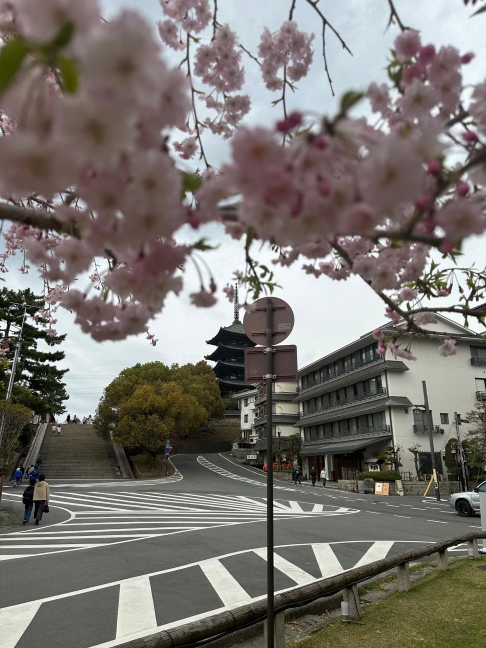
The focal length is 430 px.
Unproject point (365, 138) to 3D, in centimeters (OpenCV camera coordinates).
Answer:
(28, -43, 100)

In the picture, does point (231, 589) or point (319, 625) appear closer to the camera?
point (319, 625)

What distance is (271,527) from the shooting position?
357cm

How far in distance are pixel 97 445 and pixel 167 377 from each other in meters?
8.73

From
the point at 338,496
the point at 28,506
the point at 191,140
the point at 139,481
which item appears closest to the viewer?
the point at 191,140

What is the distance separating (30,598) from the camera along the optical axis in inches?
210

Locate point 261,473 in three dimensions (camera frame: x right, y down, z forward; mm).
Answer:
(1565, 12532, 36188)

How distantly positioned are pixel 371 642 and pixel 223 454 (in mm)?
47524

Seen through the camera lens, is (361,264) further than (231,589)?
No

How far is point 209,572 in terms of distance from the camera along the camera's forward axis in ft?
21.0

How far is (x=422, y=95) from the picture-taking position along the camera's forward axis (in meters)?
1.53

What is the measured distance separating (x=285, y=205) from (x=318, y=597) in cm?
433

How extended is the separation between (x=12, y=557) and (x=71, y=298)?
26.5ft

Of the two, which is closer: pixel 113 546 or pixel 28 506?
pixel 113 546

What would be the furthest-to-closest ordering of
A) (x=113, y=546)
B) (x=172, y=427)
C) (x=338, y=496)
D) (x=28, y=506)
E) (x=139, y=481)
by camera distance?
(x=172, y=427)
(x=139, y=481)
(x=338, y=496)
(x=28, y=506)
(x=113, y=546)

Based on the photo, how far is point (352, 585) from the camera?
455 centimetres

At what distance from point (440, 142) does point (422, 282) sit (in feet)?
8.02

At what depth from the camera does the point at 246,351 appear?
447 cm

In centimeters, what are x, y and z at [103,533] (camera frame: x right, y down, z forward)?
(-319, 481, 989)

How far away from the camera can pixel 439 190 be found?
3.59ft

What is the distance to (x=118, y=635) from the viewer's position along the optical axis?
4195mm

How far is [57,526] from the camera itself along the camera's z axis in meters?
11.1

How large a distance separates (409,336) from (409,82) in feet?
7.15
